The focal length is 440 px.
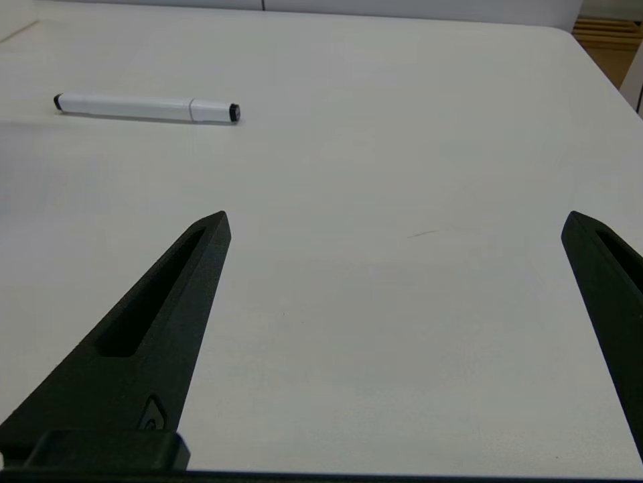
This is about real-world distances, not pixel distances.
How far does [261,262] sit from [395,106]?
0.830 feet

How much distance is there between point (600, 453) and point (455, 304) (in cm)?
11.5

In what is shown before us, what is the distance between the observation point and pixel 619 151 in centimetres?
42.1

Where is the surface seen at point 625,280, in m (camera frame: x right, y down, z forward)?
(0.074, 0.009, 0.101)

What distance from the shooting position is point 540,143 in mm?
423

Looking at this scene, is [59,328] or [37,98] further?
[37,98]

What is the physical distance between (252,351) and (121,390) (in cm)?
18.8

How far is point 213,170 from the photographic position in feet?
1.234

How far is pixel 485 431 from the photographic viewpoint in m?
0.225

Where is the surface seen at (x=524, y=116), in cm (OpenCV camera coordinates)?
(21.8, -13.4, 46.0)

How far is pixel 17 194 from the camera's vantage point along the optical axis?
0.348m

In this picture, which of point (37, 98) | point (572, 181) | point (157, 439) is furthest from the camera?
point (37, 98)

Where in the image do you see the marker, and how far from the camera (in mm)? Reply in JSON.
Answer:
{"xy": [145, 108], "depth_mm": 424}

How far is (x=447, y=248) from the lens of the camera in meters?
0.319

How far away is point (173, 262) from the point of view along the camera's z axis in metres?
0.107

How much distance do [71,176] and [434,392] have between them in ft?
1.115

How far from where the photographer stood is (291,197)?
1.157 ft
